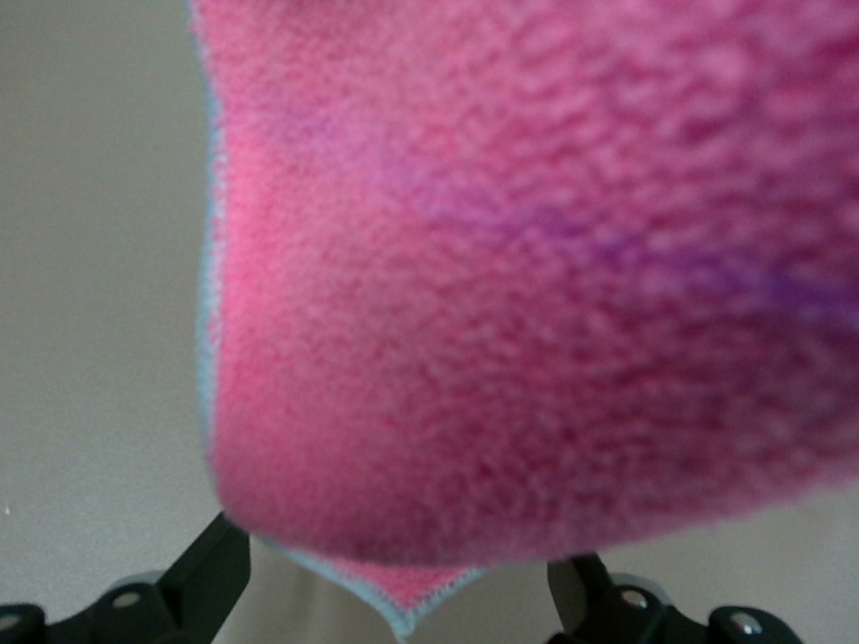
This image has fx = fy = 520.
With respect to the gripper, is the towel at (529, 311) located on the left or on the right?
The towel? right.

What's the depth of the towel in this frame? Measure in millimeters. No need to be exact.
It's roughly 90 mm from the lens.

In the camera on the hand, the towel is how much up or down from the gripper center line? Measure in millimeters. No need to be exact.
Moving 71 mm up aligns it.

